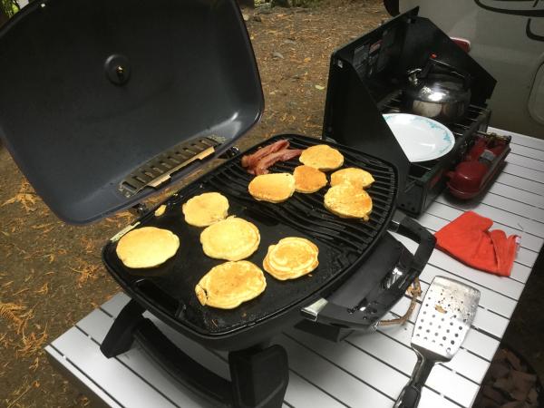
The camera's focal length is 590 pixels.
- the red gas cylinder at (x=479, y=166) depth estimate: 167 cm.
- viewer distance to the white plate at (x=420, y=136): 174 cm.
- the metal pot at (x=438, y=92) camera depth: 179 cm.
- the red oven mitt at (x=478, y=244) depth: 157 cm.
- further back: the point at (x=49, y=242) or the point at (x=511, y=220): The point at (x=49, y=242).
